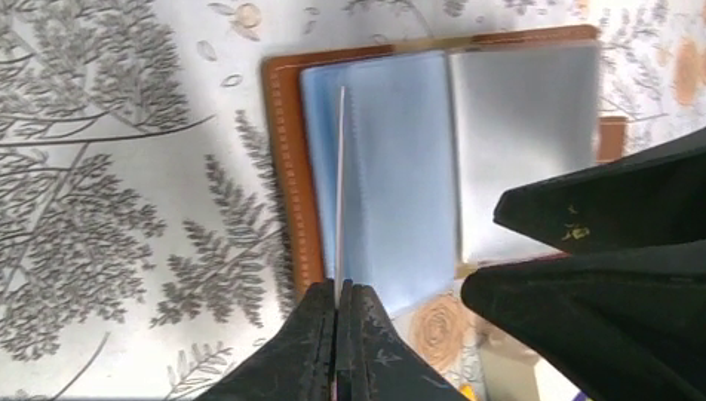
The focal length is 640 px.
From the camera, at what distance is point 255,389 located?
0.268ft

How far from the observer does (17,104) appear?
16.0 cm

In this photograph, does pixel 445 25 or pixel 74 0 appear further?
pixel 445 25

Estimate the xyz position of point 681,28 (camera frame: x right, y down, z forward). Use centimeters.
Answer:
(22.1, -11.5, 43.0)

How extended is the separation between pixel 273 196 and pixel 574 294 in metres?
0.101

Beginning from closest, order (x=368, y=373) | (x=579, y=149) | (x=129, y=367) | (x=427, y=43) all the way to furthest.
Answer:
(x=368, y=373) < (x=129, y=367) < (x=427, y=43) < (x=579, y=149)

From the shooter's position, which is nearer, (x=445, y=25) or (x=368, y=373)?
(x=368, y=373)

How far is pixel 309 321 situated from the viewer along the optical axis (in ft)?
0.367

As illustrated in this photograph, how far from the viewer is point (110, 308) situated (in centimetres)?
18.1

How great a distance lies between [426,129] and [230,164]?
0.082m

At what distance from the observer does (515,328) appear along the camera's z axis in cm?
19.2

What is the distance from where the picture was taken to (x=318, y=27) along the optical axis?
0.222 m

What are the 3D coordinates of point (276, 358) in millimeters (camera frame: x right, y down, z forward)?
(-11, 23, 94)

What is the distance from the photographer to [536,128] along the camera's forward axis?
0.892 ft

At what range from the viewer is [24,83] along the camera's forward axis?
16.1cm

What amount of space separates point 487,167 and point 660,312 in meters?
0.113

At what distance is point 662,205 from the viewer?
0.210m

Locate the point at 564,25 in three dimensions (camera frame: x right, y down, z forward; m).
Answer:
(0.108, -0.089, 0.328)

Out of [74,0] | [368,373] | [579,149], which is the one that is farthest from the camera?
[579,149]

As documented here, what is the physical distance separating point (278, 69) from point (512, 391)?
191 millimetres

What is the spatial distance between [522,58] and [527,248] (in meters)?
0.085

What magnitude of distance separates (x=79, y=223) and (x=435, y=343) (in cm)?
16.8
